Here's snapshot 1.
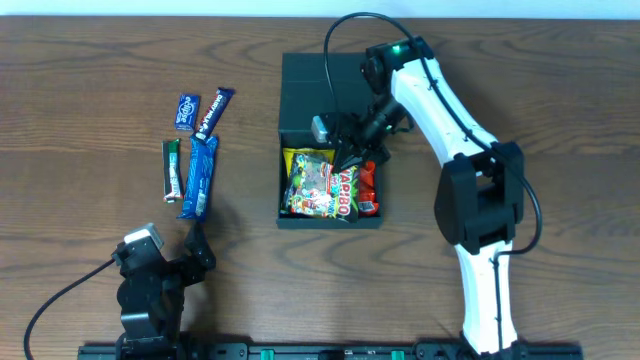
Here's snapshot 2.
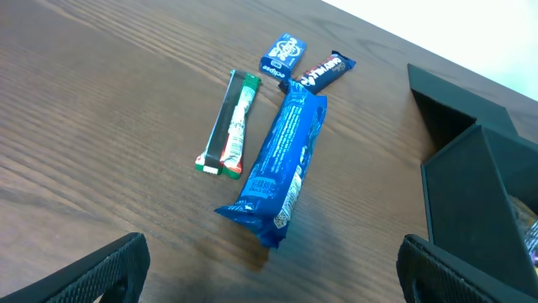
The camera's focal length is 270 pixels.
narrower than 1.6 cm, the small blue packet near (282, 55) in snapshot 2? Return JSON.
{"value": false}

